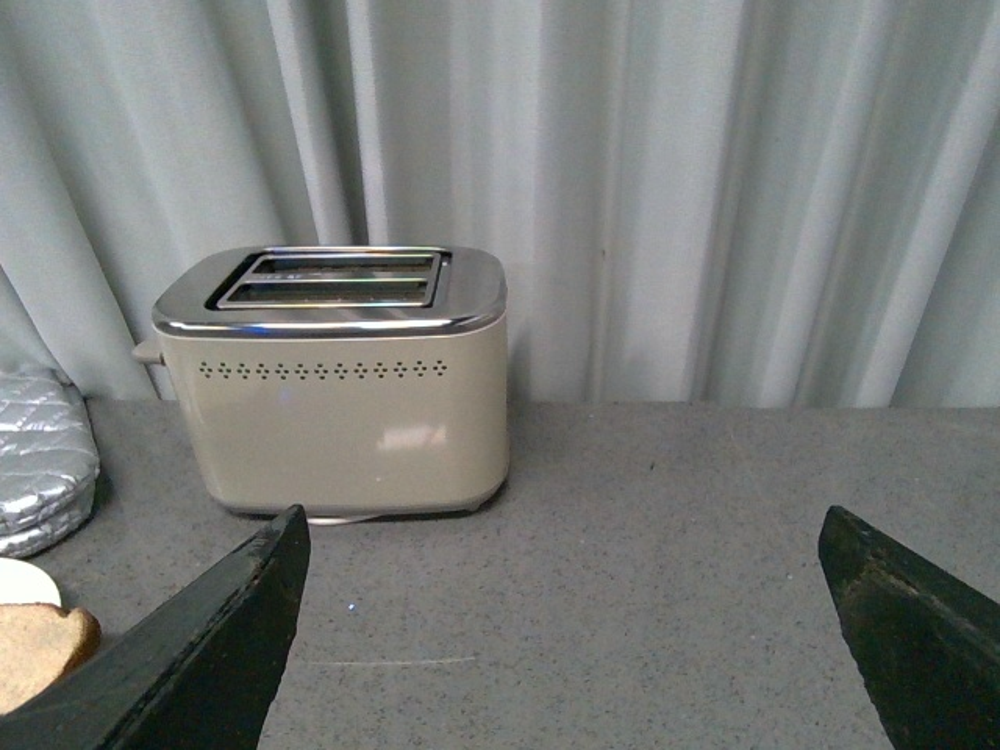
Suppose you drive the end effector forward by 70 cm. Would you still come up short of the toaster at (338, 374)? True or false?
false
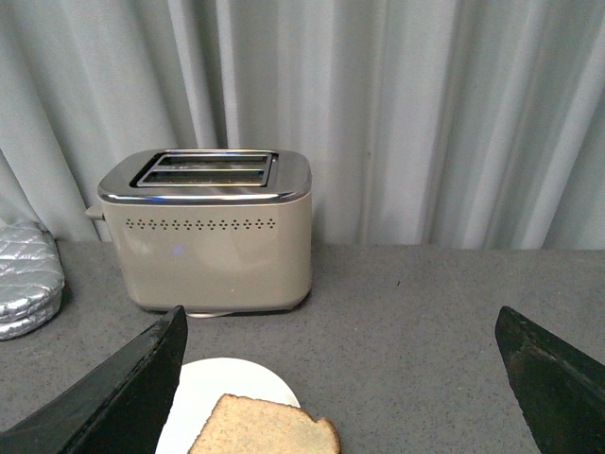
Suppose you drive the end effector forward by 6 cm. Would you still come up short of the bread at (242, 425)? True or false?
true
